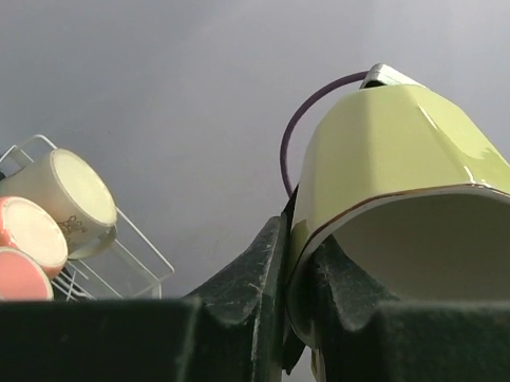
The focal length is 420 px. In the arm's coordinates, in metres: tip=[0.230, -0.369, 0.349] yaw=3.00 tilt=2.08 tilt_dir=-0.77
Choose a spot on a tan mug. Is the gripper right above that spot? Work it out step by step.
Tan mug: at (59, 182)
Where the gripper would land: (298, 231)
Gap right in the image ≈ -0.181 m
Gap up in the image ≈ 0.241 m
Image right, in the arm's axes = (cos(yaw), sin(yaw)) = (cos(3.00), sin(3.00)) = (-0.990, 0.141)
Image up, in the arm's axes = (-sin(yaw), cos(yaw)) = (-0.141, -0.990)
Move = gap right × image right + gap up × image up = -0.181 × (-0.990, 0.141) + 0.241 × (-0.141, -0.990) = (0.145, -0.264) m
New position = tip + move = (0.230, -0.369) + (0.145, -0.264) = (0.375, -0.633) m
Length of the move = √(0.145² + (-0.264)²) = 0.301 m
Lined up (within 0.02 m)? 0.301 ≥ 0.02, so no
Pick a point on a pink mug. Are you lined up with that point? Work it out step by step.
Pink mug: at (14, 223)
Where the gripper would land: (298, 231)
Gap right in the image ≈ -0.144 m
Gap up in the image ≈ 0.182 m
Image right, in the arm's axes = (cos(yaw), sin(yaw)) = (cos(3.00), sin(3.00)) = (-0.990, 0.141)
Image up, in the arm's axes = (-sin(yaw), cos(yaw)) = (-0.141, -0.990)
Move = gap right × image right + gap up × image up = -0.144 × (-0.990, 0.141) + 0.182 × (-0.141, -0.990) = (0.117, -0.200) m
New position = tip + move = (0.230, -0.369) + (0.117, -0.200) = (0.347, -0.569) m
Length of the move = √(0.117² + (-0.200)²) = 0.232 m
Lined up (within 0.02 m)? 0.232 ≥ 0.02, so no
